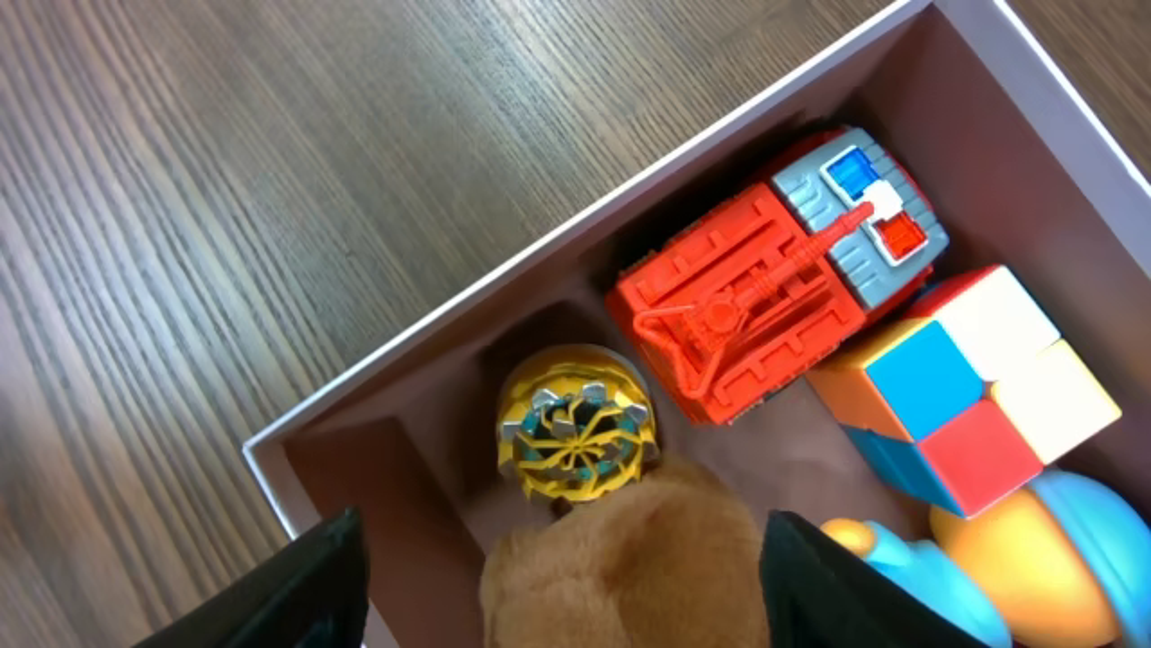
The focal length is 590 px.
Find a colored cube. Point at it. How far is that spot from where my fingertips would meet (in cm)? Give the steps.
Where the fingertips would meet: at (568, 536), depth ≈ 9.5 cm
Colored cube: at (1052, 398), depth ≈ 15.4 cm
Ahead = object depth − fingertip depth = 15.4 − 9.5 = 5.9 cm
Right of the fingertips ≈ 12.9 cm
Down from the fingertips ≈ -1.4 cm
Straight-line distance = √(ahead² + right² + down²) = √(5.9² + 12.9² + (-1.4)²) = 14.3 cm
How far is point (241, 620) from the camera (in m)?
0.06
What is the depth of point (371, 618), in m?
0.13
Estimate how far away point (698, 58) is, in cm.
21.9
